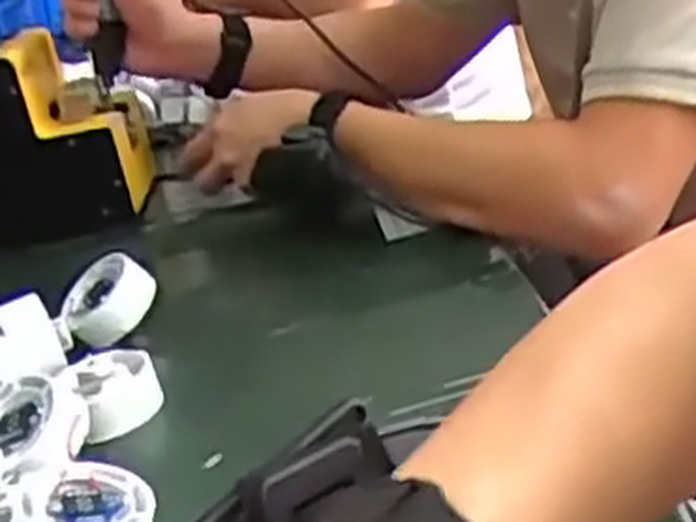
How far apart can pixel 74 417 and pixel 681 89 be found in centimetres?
38.2

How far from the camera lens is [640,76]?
2.134 ft

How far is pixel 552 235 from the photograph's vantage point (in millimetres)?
681

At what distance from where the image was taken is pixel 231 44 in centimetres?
95.4

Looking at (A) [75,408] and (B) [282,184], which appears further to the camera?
(B) [282,184]

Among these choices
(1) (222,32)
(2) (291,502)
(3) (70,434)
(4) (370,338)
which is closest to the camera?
(2) (291,502)

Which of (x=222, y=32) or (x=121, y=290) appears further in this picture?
(x=222, y=32)

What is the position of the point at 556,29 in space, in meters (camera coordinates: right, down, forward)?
(0.172, -0.192, 0.926)

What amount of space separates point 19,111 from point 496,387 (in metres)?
0.61

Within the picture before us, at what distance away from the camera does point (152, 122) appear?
3.623 feet

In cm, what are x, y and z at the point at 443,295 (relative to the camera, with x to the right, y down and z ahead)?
(5.6, 2.0, 66.0)

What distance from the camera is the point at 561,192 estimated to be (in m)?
0.67

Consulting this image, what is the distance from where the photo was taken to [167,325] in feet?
2.23

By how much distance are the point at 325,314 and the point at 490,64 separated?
2.833 feet

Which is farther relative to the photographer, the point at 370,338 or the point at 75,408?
the point at 370,338

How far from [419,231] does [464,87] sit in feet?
2.52

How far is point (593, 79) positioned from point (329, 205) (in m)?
0.21

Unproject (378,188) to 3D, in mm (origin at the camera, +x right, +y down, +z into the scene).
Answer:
(20, -48, 753)

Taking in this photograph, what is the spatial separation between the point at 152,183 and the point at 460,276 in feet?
1.31

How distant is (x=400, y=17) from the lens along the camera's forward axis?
1.02 metres

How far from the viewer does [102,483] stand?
0.48 metres

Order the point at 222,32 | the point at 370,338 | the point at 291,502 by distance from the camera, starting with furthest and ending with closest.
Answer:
the point at 222,32
the point at 370,338
the point at 291,502

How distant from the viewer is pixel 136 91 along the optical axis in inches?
40.82
